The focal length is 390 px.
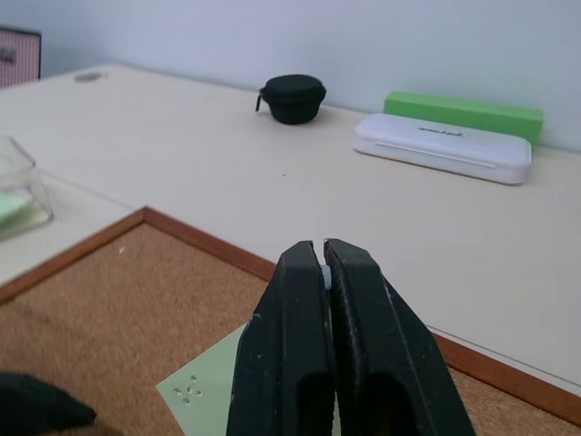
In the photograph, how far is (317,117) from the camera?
58.4 centimetres

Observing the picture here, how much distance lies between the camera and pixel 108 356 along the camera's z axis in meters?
0.22

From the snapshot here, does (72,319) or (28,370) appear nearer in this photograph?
(28,370)

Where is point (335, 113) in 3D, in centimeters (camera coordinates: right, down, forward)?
(6.9, -15.9, 60.3)

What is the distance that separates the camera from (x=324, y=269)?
8.6cm

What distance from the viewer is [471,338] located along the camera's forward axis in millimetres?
247

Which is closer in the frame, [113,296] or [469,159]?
[113,296]

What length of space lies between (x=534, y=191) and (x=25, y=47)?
3.287 ft

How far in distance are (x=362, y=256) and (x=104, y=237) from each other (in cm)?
28.2

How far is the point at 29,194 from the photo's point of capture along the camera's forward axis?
1.129 ft

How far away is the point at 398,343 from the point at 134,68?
0.89 m

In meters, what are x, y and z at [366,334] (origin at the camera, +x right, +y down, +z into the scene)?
(0.012, 0.019, 0.064)

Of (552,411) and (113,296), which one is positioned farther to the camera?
(113,296)

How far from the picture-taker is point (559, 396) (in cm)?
20.7

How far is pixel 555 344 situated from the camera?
24.5 centimetres

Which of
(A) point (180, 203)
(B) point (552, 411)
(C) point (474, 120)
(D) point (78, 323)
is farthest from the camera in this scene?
(C) point (474, 120)

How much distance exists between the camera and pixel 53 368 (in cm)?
21.2

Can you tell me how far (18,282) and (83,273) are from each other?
0.04m

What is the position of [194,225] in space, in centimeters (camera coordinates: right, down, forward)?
(-8.4, 0.7, 34.3)

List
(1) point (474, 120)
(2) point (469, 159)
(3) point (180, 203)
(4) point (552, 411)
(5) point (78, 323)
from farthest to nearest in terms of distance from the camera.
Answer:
(1) point (474, 120) > (2) point (469, 159) > (3) point (180, 203) > (5) point (78, 323) > (4) point (552, 411)

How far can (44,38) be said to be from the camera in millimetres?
896

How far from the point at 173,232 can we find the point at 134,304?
0.265 feet

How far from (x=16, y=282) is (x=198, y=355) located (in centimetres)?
14.8
